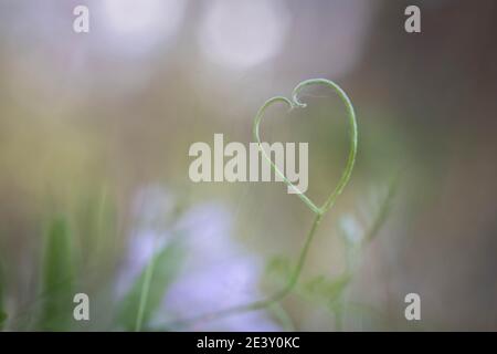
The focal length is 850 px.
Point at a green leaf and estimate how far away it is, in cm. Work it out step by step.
Location: (56, 278)
Endpoints: (54, 330), (60, 216)
Size in the image = √((60 - 54)² + (330 - 216)²) = 114 px
True size ≈ 2.4 cm
Distance from the camera = focal length × true size / size in the image = 850 × 2.4 / 114 = 17.9 cm
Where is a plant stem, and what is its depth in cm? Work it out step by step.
Location: (145, 293)
Endpoints: (137, 331), (152, 254)
Size in the image = √((152 - 137)² + (331 - 254)²) = 78 px
True size ≈ 1.6 cm
Distance from the camera = focal length × true size / size in the image = 850 × 1.6 / 78 = 17.4 cm
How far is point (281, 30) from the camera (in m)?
0.227
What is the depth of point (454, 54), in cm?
22.4
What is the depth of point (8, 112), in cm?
21.4
